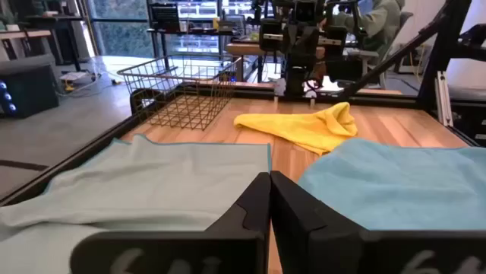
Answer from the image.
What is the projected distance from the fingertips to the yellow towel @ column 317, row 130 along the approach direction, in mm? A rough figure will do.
409 mm

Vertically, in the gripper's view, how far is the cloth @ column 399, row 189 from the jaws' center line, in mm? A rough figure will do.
down 137 mm

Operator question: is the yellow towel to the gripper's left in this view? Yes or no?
no

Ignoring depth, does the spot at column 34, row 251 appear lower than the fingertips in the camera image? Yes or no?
yes

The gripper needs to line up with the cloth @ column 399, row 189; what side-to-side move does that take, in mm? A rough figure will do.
right 217 mm

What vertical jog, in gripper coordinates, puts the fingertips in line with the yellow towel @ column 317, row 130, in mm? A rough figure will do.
down 107 mm

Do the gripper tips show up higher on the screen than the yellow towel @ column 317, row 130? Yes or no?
no

